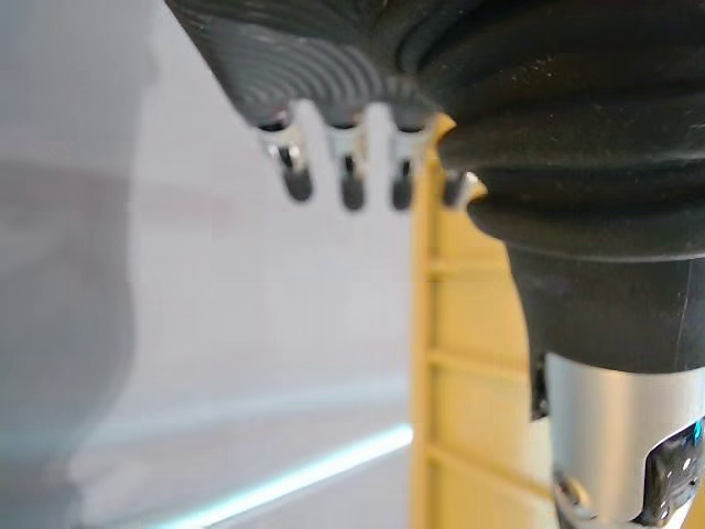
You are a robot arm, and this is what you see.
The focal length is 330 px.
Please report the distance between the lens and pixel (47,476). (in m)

0.477 metres

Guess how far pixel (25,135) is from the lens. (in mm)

461 millimetres

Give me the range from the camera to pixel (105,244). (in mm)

522 millimetres

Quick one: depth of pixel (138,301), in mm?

547 millimetres

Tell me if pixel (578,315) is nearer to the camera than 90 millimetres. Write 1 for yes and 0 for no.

1

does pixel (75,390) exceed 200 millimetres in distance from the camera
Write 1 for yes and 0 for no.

1

